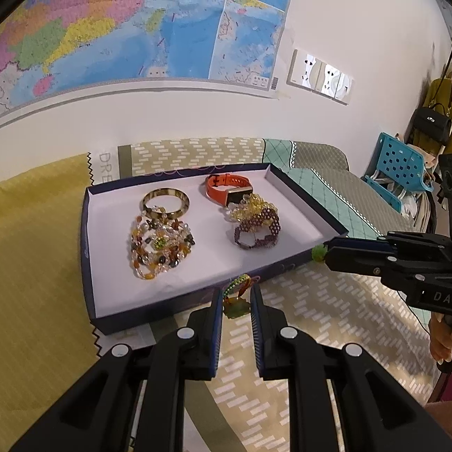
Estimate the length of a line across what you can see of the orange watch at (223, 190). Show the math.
Actual size: about 6.3 cm
Opposite edges: (206, 192), (252, 187)
Apparent size = sqrt((252 - 206)^2 + (192 - 187)^2) = 46 px
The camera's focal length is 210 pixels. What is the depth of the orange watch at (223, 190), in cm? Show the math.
Distance = focal length * actual size / apparent size = 210 * 6.3 / 46 = 28.8 cm
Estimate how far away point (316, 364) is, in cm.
6.1
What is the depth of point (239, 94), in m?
0.337
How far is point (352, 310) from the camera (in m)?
0.204
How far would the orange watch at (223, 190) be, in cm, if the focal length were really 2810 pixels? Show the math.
Distance = focal length * actual size / apparent size = 2810 * 6.3 / 46 = 384.8 cm
